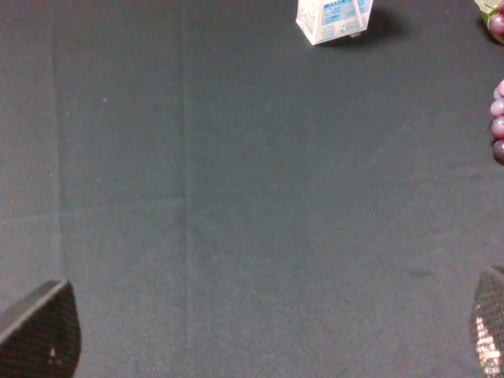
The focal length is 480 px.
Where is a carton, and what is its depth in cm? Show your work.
Location: (333, 20)
Endpoints: (296, 22), (368, 22)
Apparent size = 368 - 296 = 72 px
Actual size ≈ 7.3 cm
Distance from the camera = focal length · actual size / apparent size = 480 · 7.3 / 72 = 48.7 cm
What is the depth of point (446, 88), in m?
0.469
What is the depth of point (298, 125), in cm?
44.7
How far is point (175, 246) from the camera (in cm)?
38.6
